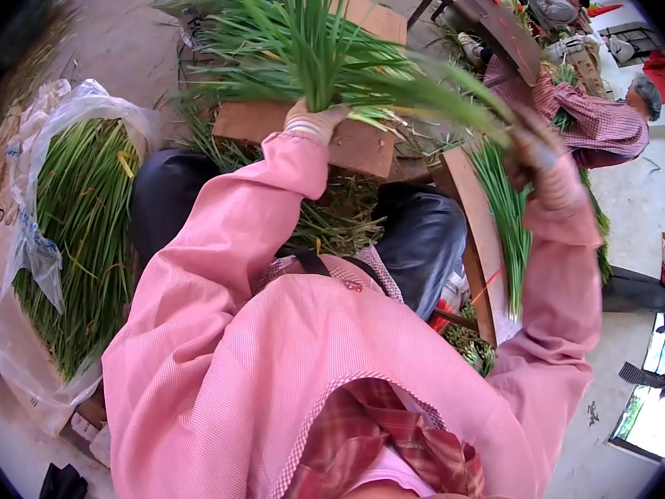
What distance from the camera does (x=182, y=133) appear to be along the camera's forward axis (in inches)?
26.74

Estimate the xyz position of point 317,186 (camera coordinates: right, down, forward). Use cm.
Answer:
(-1.8, -7.6, 29.8)

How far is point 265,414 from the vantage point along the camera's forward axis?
0.134 meters

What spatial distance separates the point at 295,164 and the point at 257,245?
0.100 m

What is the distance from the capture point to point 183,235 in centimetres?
25.1

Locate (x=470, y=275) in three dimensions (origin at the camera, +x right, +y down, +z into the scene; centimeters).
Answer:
(36.2, 6.7, 59.5)

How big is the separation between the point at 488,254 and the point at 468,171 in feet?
0.650

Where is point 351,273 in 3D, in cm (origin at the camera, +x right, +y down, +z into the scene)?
(2.9, 3.5, 38.2)

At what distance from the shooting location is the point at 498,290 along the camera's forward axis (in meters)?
0.544

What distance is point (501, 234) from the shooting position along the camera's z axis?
0.521 meters

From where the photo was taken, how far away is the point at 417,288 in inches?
17.55

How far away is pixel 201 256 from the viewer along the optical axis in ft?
0.714

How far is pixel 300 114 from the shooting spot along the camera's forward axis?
30.5 centimetres

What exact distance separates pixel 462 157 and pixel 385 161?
0.186m

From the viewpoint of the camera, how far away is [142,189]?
0.266 metres

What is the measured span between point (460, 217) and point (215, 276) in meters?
0.444
